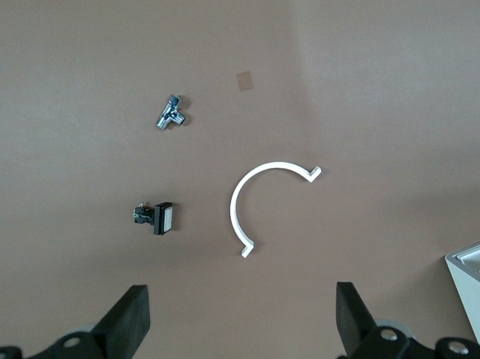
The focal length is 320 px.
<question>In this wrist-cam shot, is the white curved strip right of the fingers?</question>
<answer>Yes.</answer>
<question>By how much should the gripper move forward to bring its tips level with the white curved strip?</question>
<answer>About 36.6 centimetres.</answer>
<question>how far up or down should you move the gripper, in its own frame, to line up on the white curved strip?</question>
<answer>2.2 centimetres up in the tool frame.</answer>
